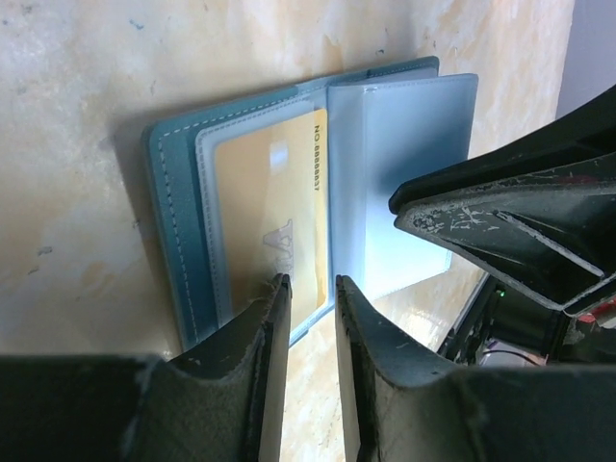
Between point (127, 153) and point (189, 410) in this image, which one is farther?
point (127, 153)

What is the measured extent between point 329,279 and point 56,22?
0.432ft

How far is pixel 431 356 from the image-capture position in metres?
0.078

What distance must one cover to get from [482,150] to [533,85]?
0.133 metres

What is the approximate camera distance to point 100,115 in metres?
0.095

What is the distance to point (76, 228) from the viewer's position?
0.097m

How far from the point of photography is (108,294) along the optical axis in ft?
0.353

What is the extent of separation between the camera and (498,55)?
0.965 feet

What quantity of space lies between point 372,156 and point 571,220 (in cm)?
7.8

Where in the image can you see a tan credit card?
(275, 212)

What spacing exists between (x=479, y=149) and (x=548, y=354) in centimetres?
22.0

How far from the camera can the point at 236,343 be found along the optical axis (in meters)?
0.085

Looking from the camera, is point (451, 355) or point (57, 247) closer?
point (57, 247)

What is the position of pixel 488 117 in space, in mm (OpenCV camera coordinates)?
(137, -86, 313)

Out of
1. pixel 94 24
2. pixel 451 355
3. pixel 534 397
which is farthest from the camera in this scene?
pixel 451 355

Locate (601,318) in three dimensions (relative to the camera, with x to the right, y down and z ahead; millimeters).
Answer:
(117, 35, 163)

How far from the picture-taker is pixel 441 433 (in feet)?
0.153

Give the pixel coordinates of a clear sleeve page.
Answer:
[397,174]

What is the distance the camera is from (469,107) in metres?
0.175
